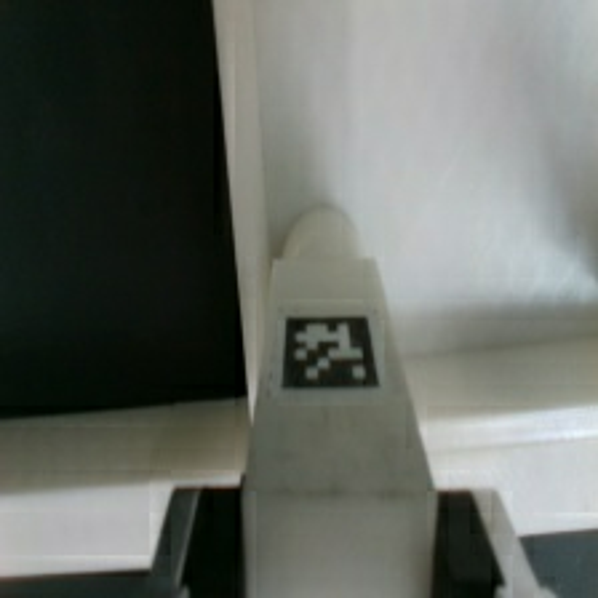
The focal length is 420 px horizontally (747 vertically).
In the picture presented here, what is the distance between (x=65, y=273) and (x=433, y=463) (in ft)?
0.451

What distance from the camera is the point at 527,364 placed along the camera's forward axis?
0.148 m

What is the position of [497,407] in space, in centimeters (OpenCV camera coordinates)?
(6.3, 2.0, 13.6)

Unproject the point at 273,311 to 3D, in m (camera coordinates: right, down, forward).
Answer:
(-0.006, 0.002, 0.092)

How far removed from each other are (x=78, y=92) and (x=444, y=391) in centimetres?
13.7

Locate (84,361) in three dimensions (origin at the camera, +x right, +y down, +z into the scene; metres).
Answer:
(-0.086, 0.015, 0.165)

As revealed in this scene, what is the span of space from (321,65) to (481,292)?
0.073 meters

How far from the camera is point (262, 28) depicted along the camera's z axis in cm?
13.6

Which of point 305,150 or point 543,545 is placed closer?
point 305,150

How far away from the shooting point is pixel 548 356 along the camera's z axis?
0.493 feet

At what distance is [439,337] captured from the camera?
0.156 m

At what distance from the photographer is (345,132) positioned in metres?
0.142

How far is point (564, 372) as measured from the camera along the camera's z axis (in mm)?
144

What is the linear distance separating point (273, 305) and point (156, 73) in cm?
7.9

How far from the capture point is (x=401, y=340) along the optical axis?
0.515ft

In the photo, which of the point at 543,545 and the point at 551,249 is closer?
the point at 551,249

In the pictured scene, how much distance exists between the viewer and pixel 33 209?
153 millimetres

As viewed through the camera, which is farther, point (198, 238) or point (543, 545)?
point (543, 545)

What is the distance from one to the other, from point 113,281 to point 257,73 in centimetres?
7.1

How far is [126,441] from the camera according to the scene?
15.6cm

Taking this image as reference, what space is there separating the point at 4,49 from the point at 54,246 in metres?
0.041
